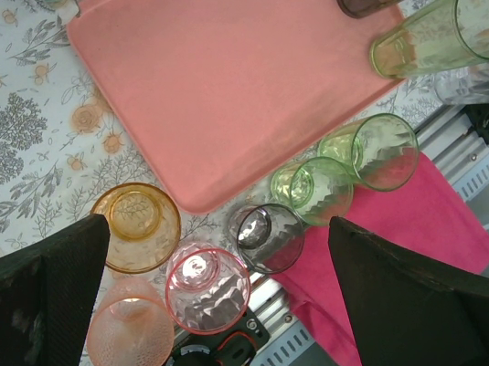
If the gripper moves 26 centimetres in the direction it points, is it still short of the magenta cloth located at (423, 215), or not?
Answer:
nope
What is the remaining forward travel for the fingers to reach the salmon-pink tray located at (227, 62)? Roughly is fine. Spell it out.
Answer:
thirty centimetres
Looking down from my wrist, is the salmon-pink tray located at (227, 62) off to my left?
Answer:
nope
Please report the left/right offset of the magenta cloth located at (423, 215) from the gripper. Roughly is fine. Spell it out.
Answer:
twenty-six centimetres to the right
